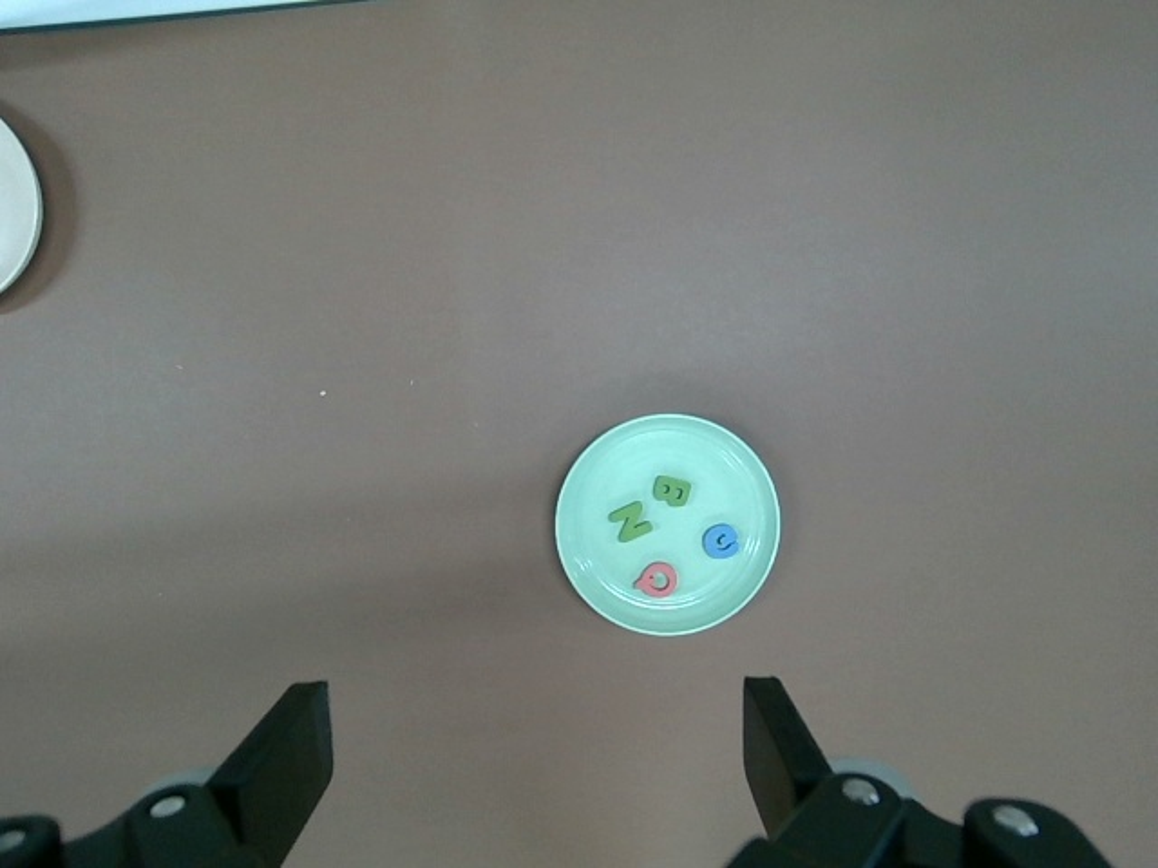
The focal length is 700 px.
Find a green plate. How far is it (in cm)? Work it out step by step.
Location: (670, 507)
Endpoints: (556, 524), (778, 524)
Size in the image = 778 - 556 = 222 px
Actual size: about 19.9 cm
Depth = focal length * actual size / size in the image = 700 * 19.9 / 222 = 62.7 cm
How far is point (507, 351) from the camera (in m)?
0.632
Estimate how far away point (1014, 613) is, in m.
0.645
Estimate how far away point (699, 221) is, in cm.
62.1
